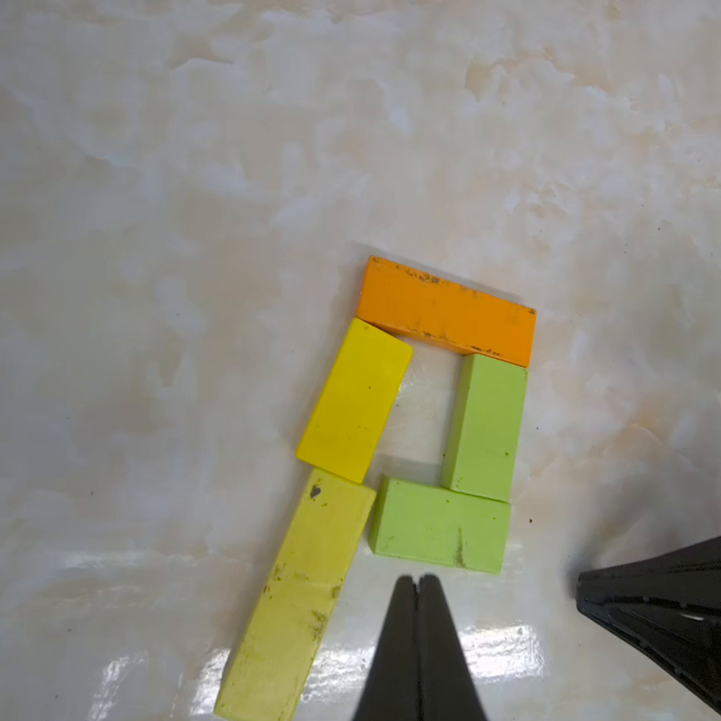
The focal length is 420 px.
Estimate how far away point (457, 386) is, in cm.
20.7
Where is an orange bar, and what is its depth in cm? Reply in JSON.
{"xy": [414, 304], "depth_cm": 19.0}
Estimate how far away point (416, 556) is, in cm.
17.9
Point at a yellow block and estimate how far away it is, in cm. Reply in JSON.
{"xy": [282, 639], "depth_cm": 16.1}
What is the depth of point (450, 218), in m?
0.21
